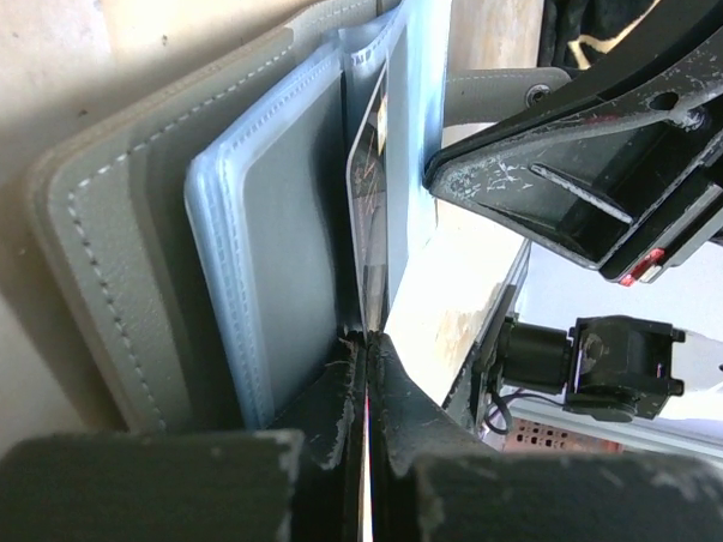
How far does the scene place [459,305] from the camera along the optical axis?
33.1 cm

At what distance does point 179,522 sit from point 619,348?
0.467 meters

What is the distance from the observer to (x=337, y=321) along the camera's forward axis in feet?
0.399

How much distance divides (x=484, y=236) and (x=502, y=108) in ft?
0.518

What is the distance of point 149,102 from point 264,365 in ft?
0.146

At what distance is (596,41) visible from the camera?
0.979 m

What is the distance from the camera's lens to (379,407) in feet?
0.293

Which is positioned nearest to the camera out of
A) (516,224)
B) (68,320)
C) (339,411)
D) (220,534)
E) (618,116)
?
(220,534)

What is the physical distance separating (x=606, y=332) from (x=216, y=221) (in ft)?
1.476

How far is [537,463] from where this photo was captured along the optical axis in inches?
1.26

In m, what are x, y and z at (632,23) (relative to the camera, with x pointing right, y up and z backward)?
(0.504, 0.461, -0.953)

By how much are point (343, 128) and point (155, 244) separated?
5.5 centimetres

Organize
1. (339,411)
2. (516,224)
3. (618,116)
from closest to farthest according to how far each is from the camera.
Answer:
(339,411) < (618,116) < (516,224)

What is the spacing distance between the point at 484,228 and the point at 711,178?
0.172 meters

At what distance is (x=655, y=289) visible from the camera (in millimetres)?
733

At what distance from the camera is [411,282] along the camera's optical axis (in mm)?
218

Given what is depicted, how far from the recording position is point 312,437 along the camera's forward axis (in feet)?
0.249

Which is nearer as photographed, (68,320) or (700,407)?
(68,320)

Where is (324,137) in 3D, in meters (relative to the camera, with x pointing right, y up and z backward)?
(-0.007, 0.027, -0.103)

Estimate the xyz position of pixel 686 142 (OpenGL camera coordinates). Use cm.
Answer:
(11.5, 4.6, -18.2)

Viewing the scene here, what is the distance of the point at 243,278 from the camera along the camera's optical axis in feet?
0.255

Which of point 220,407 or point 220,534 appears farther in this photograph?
point 220,407

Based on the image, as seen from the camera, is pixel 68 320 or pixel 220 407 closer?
pixel 68 320
